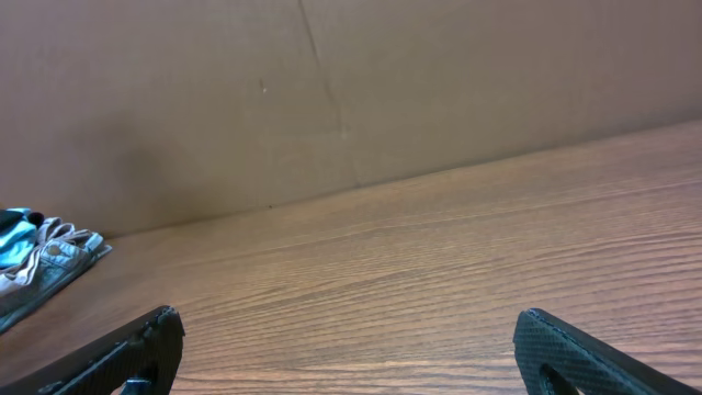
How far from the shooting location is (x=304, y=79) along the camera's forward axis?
0.563 metres

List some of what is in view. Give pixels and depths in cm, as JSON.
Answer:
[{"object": "brown cardboard wall", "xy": [351, 100], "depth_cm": 57.4}]

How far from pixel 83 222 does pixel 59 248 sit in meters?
0.159

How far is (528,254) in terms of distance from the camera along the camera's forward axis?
376 mm

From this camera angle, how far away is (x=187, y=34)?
1.783 feet

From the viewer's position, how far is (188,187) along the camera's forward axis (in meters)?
0.700

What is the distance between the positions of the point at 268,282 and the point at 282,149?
0.255 m

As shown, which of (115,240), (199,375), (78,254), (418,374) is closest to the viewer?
(418,374)

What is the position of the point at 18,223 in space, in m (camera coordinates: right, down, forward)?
(-0.576, 0.047, 0.615)

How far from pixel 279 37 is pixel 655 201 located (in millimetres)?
526

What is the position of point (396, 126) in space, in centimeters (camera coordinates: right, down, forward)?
(8.1, -11.5, 59.0)

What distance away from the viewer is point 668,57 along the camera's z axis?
499 millimetres

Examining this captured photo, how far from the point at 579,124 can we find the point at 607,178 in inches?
5.48

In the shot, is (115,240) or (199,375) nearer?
(199,375)

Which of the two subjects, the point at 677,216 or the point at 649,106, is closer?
the point at 677,216

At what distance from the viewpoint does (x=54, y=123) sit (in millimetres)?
654

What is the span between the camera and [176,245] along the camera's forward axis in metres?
0.673

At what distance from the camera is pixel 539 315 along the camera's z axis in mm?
85
